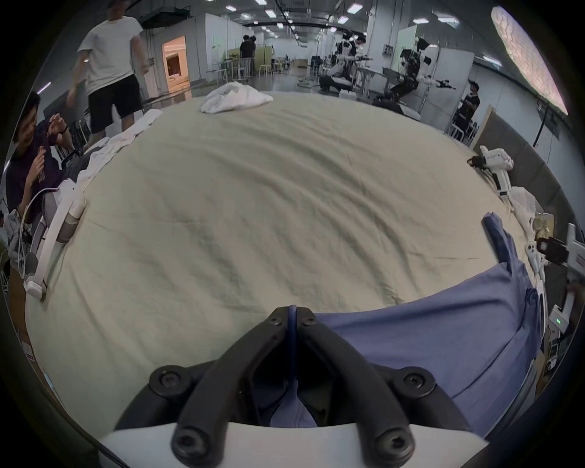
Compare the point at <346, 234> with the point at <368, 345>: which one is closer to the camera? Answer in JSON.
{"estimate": "point at <368, 345>"}
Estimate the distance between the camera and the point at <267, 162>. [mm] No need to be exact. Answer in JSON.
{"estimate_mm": 241}
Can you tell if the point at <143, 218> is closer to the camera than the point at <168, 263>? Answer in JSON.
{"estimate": false}
